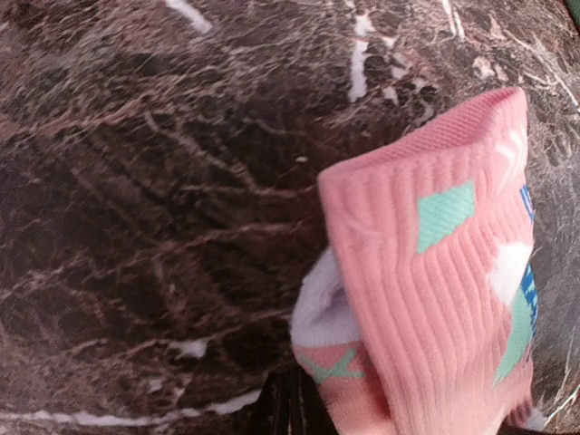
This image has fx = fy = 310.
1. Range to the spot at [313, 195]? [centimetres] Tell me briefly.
The spot at [313, 195] is at a depth of 9.6 cm.
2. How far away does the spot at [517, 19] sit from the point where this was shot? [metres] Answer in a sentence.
Looking through the camera, the spot at [517, 19] is about 0.125 m away.
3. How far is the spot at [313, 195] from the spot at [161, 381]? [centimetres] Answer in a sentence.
A straight line from the spot at [313, 195] to the spot at [161, 381] would be 7.8 cm long.
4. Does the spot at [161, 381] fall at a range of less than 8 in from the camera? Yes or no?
Yes.
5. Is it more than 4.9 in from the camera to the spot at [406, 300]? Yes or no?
No.
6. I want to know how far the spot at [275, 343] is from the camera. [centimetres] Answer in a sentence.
The camera is separated from the spot at [275, 343] by 9.5 cm.
